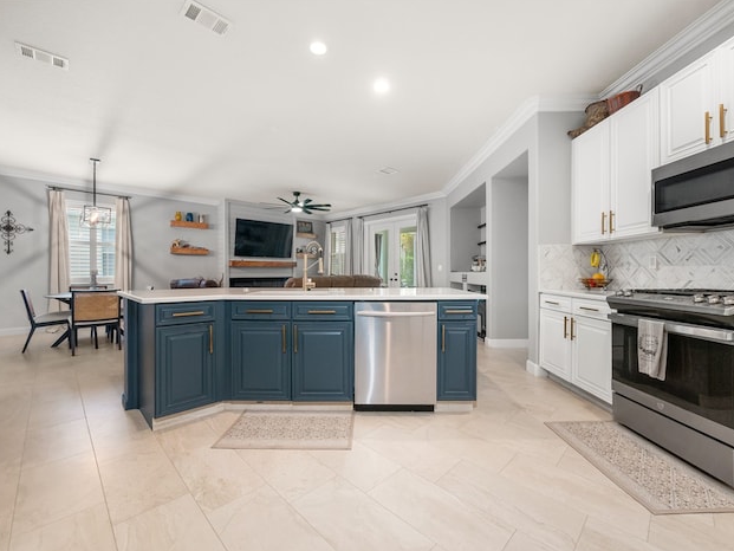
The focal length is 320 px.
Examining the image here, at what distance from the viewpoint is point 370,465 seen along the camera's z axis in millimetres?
1765

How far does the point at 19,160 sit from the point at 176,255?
277 cm

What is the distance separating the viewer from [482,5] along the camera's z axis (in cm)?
208

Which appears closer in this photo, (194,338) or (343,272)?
(194,338)

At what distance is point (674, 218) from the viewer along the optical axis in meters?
2.11

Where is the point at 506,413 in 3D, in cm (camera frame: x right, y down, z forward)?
(105, 104, 245)

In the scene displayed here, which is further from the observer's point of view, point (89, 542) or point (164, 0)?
point (164, 0)

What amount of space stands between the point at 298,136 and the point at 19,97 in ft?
8.80

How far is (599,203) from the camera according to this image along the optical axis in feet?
9.33

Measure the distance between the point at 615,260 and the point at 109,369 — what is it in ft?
17.5

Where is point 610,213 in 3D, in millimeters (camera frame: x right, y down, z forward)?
(2029, -517, 2729)

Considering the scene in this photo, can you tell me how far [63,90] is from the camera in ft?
9.83

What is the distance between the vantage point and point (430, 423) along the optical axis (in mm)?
2274

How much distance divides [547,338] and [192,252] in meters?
6.95

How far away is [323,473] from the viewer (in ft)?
5.54

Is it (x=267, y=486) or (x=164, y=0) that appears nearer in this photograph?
(x=267, y=486)

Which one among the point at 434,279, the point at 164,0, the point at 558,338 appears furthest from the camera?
the point at 434,279

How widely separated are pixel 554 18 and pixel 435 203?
4.76m

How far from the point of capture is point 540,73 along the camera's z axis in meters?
2.82

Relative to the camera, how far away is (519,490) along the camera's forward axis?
5.15 ft

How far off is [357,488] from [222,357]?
1.41 m

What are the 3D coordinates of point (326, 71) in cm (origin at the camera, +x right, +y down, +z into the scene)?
(-34, -173, 276)

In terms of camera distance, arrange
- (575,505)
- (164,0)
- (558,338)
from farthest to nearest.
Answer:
(558,338) → (164,0) → (575,505)
